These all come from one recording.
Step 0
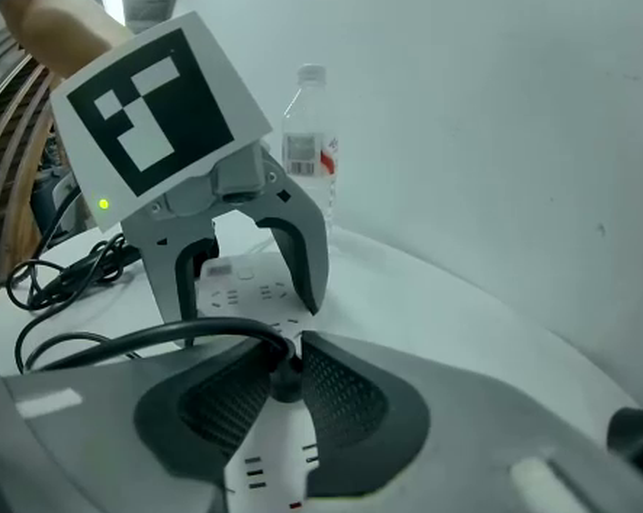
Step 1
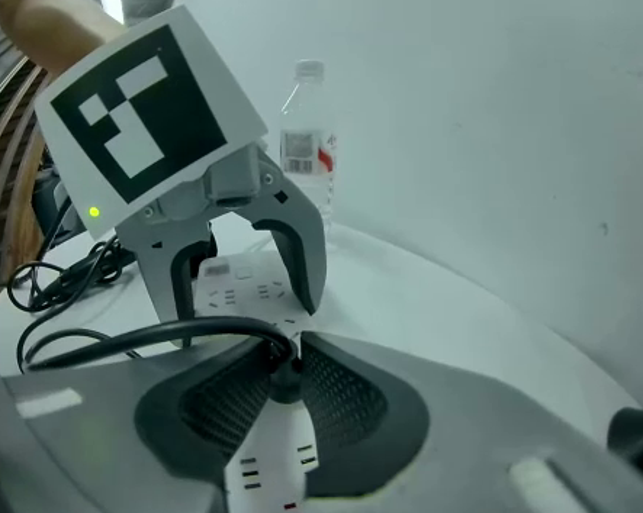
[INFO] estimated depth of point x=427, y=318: 21 cm.
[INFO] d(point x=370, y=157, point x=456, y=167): 12 cm.
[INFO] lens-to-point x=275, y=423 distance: 11 cm.
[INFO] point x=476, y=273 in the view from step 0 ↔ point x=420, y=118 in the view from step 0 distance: 20 cm.
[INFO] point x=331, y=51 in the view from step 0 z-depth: 27 cm.
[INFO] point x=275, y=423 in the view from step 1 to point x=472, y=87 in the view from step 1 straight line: 33 cm.
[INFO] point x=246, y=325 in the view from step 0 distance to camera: 9 cm.
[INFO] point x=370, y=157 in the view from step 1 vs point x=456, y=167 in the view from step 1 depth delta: 8 cm.
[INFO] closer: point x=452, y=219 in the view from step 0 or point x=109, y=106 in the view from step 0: Point x=109, y=106 in the view from step 0.
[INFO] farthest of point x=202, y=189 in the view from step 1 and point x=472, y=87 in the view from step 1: Point x=472, y=87 in the view from step 1.
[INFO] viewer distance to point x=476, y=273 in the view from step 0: 25 cm.
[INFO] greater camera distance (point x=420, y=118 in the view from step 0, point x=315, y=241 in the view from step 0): Point x=420, y=118 in the view from step 0.
